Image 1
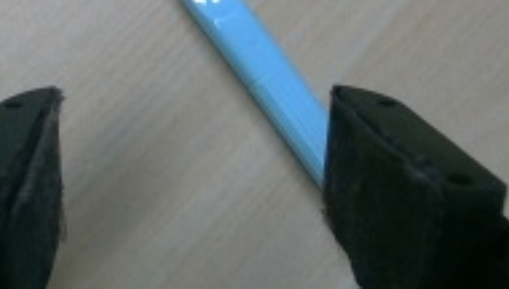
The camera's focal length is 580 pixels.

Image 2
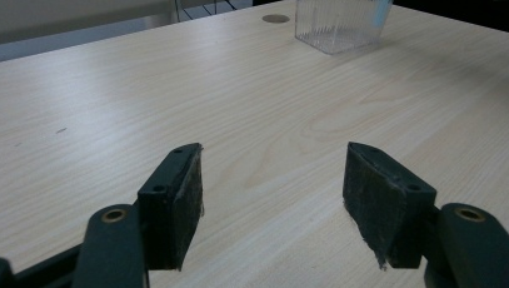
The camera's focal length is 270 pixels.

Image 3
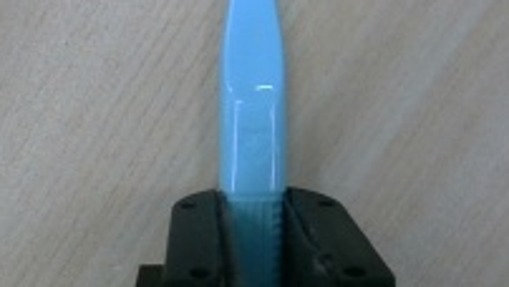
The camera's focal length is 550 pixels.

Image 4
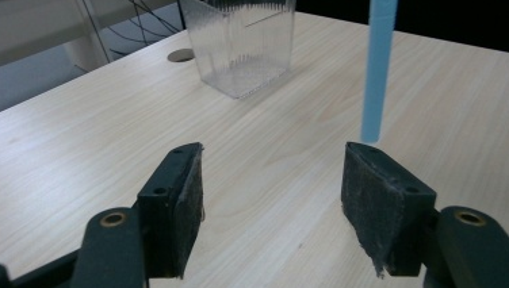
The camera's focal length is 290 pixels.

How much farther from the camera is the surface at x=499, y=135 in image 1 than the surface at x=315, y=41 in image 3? 2.5in.
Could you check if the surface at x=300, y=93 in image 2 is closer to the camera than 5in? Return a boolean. False
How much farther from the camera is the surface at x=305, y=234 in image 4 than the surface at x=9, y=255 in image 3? 4.5in.
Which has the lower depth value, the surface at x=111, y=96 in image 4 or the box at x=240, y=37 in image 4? The box at x=240, y=37 in image 4.
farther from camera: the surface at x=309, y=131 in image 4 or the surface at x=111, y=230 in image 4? The surface at x=309, y=131 in image 4.
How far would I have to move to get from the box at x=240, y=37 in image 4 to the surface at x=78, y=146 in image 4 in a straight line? About 8.2in.
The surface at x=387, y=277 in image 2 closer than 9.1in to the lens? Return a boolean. True
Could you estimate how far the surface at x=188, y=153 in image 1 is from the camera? About 5.6in.
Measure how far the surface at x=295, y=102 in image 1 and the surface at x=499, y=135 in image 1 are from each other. About 2.5in.
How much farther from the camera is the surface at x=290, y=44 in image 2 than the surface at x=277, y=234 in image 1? 9.4in.
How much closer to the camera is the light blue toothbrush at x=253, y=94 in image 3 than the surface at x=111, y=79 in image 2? 8.1in.
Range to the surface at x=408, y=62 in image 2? About 13.9in.
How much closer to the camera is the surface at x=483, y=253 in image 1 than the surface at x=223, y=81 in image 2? 9.0in.
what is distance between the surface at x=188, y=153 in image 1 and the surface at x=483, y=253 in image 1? About 3.1in.
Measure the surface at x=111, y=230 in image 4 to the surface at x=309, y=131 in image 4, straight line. About 10.3in.
